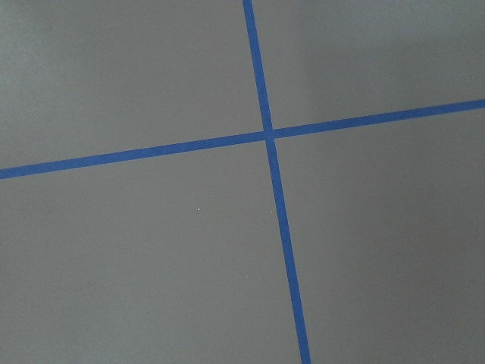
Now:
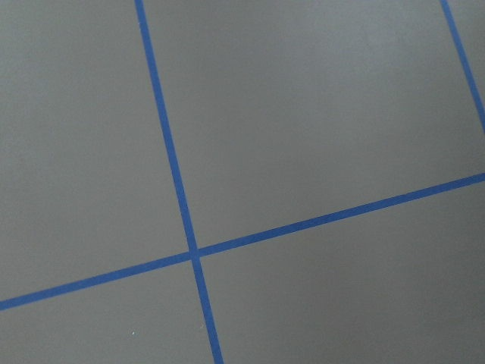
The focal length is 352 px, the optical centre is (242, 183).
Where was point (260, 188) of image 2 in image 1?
[346, 70]
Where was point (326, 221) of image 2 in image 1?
[415, 114]
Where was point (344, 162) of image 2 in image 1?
[441, 52]
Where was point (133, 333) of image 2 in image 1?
[198, 210]
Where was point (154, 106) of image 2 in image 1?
out of view
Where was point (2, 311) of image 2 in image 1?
[58, 172]
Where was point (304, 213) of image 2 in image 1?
[392, 103]
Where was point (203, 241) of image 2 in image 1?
[279, 121]
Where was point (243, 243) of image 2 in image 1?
[323, 128]
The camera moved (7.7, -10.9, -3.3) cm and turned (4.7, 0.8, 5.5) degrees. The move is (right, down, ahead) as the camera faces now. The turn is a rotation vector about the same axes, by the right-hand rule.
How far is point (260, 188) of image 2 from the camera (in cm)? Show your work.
Same point in image 1: (346, 70)
Lens distortion: small
Without the rotation = (346, 70) rotated by (-4.7, -0.8, -5.5) degrees = (329, 93)
Parallax in y = 93 - 188 = -95 px
Pixels from centre = 93 - 183 = -90 px
Depth = (focal length * move down - pixels from centre * move ahead) / parallax = (352 * (-10.9) - (-90) * (-3.3)) / (-95) = (-3836.8 - 297) / (-95) = -4133.8 / (-95) = 43.5 cm
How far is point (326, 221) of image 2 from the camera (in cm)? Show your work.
Same point in image 1: (415, 114)
Lens distortion: small
Without the rotation = (415, 114) rotated by (-4.7, -0.8, -5.5) degrees = (401, 128)
Parallax in y = 128 - 221 = -93 px
Pixels from centre = 128 - 183 = -55 px
Depth = (focal length * move down - pixels from centre * move ahead) / parallax = (352 * (-10.9) - (-55) * (-3.3)) / (-93) = (-3836.8 - 181.5) / (-93) = -4018.3 / (-93) = 43.2 cm
